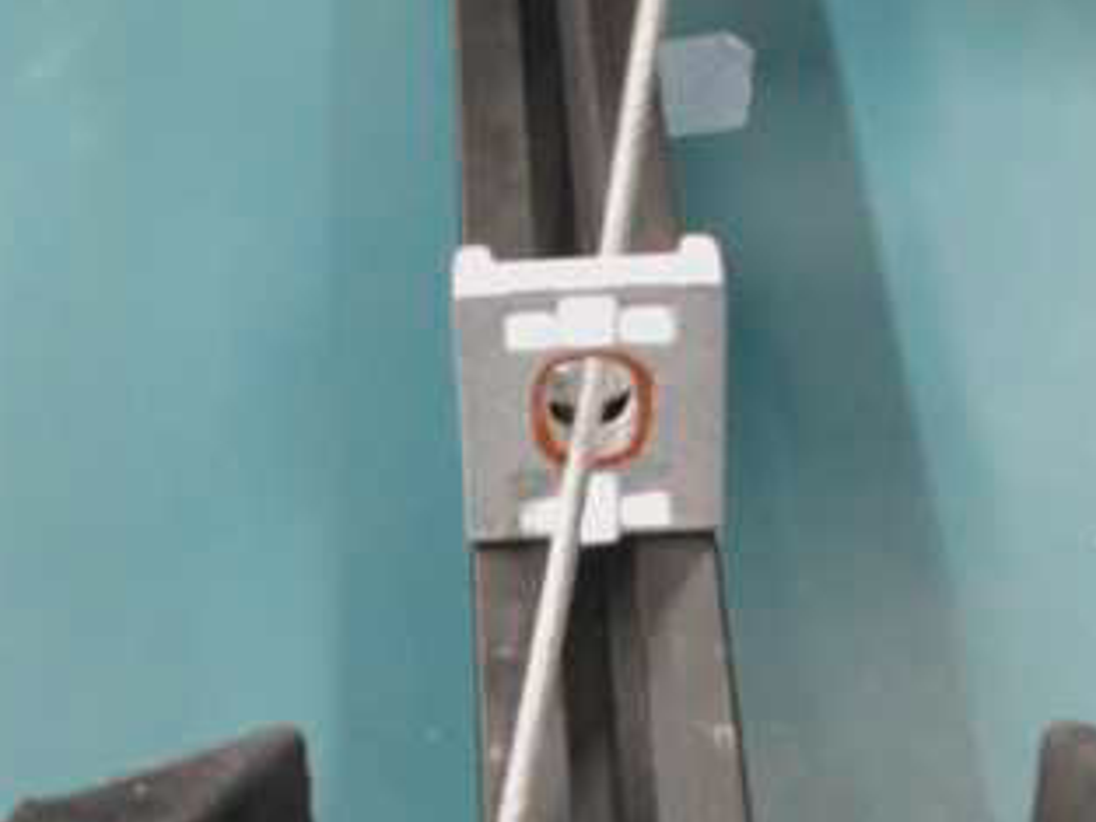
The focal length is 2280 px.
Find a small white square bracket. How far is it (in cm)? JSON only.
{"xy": [533, 316], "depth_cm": 16.0}
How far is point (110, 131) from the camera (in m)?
0.266
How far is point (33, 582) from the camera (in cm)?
22.4
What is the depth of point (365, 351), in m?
0.245
